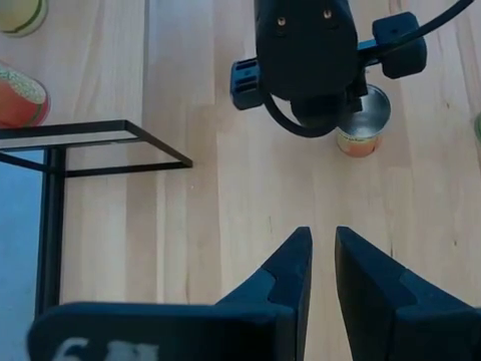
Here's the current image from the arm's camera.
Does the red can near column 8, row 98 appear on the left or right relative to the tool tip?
Left
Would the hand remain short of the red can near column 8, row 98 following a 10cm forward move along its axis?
Yes
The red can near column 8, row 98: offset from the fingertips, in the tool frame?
Left by 28.6cm, up by 2.7cm, forward by 22.4cm
